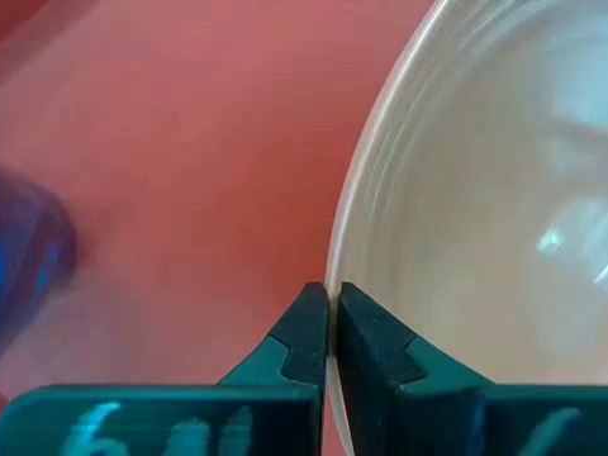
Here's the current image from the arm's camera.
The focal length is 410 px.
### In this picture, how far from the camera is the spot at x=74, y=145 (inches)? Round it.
7 inches.

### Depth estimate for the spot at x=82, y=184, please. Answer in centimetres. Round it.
18 centimetres.

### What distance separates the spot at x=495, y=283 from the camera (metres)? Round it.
0.15 metres.

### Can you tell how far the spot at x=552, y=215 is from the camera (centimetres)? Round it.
15 centimetres.

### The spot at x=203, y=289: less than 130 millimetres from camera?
No.

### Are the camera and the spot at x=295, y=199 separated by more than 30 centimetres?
No.

